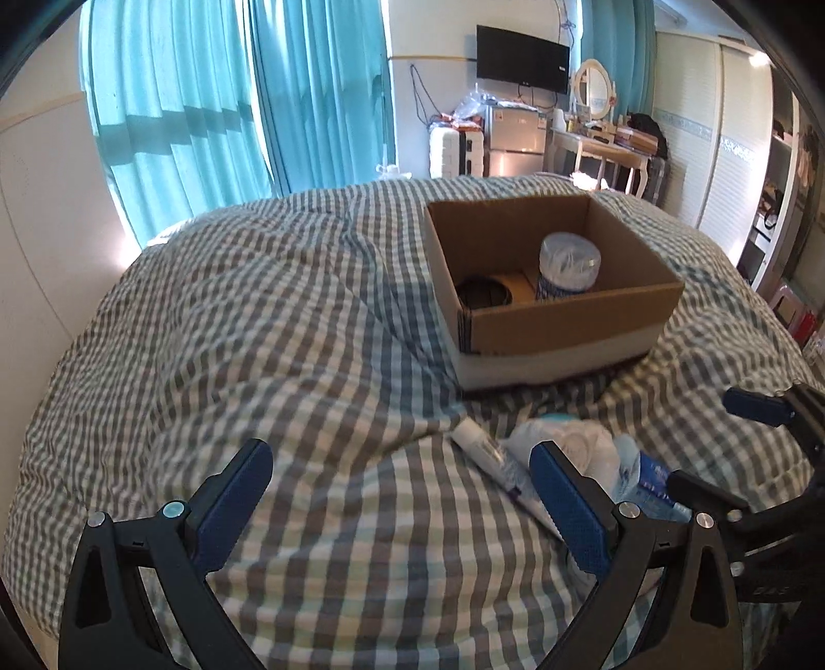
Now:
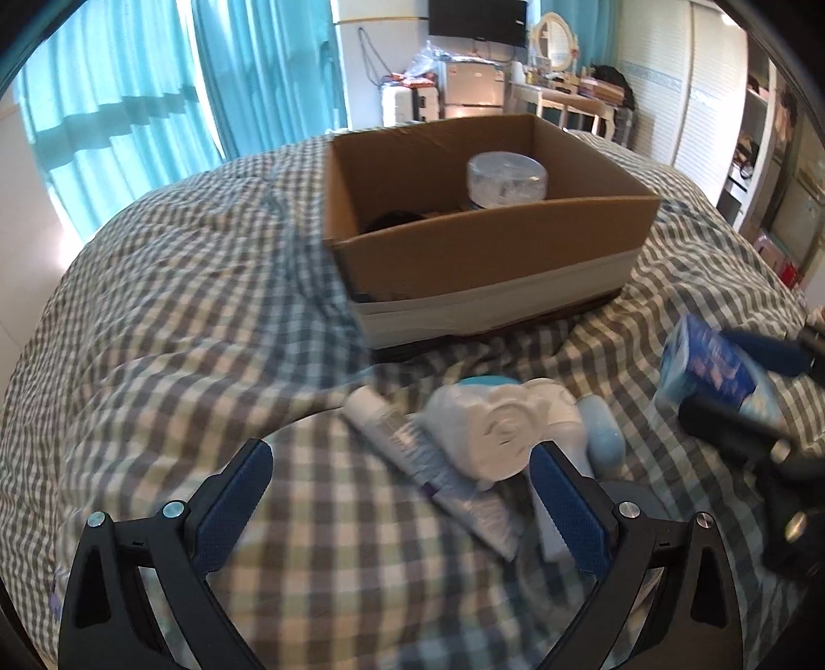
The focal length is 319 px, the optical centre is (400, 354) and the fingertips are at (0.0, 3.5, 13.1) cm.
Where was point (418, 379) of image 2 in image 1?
[496, 415]
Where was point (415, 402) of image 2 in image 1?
[495, 431]
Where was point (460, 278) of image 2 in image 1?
[541, 344]
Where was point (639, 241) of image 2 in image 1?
[666, 317]
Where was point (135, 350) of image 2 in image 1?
[260, 369]
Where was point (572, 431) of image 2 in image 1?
[609, 456]
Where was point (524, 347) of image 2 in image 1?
[573, 395]
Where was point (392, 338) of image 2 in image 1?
[483, 382]
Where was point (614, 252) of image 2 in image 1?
[646, 326]
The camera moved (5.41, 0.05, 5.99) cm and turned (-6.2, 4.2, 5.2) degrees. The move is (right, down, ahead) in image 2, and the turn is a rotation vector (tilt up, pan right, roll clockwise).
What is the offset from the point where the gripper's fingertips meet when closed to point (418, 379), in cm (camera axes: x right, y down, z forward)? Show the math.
In image 1: (496, 415)
Lens distortion: too large to triangulate
Depth ≈ 21.2 cm
Right of the camera = (x - centre x) · depth / focal length = (418 - 400) · 21.2 / 319 = 1.2 cm
Down from the camera = (y - centre y) · depth / focal length = (379 - 354) · 21.2 / 319 = 1.7 cm
From the fingertips = (right, down, depth) - fingertips = (1.2, 1.7, 21.2) - (0.0, 3.5, 13.1) = (1.2, -1.8, 8.1) cm
Is that point where the fingertips would close? no
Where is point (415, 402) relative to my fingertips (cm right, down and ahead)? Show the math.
In image 1: (495, 431)
Lens distortion: too large to triangulate
Depth ≈ 19.7 cm
Right of the camera = (x - centre x) · depth / focal length = (415 - 400) · 19.7 / 319 = 0.9 cm
Down from the camera = (y - centre y) · depth / focal length = (402 - 354) · 19.7 / 319 = 3.0 cm
From the fingertips = (right, down, depth) - fingertips = (0.9, 3.0, 19.7) - (0.0, 3.5, 13.1) = (0.9, -0.5, 6.6) cm
Is that point where the fingertips would close? no
